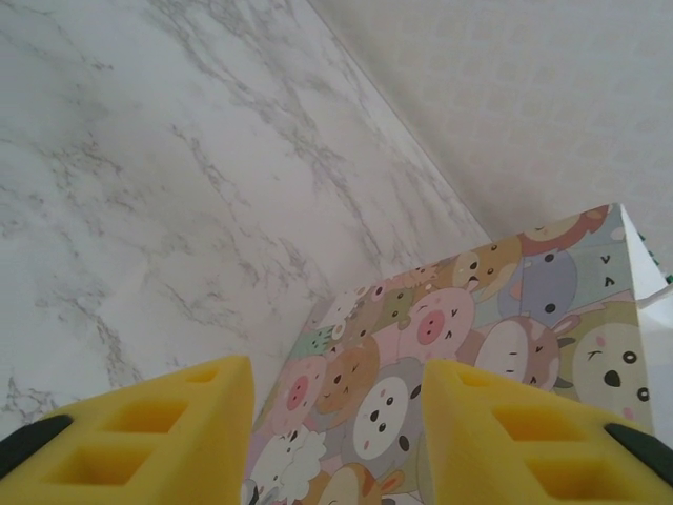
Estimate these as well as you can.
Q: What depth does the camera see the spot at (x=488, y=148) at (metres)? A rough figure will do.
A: 0.64 metres.
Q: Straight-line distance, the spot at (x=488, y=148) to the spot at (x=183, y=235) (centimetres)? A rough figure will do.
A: 50 centimetres.
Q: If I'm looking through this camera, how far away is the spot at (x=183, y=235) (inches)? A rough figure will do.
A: 13 inches.
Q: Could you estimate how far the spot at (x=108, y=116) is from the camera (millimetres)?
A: 327 millimetres.
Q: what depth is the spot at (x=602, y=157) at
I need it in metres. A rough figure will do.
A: 0.58 metres.
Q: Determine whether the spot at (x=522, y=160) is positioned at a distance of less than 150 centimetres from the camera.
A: Yes.
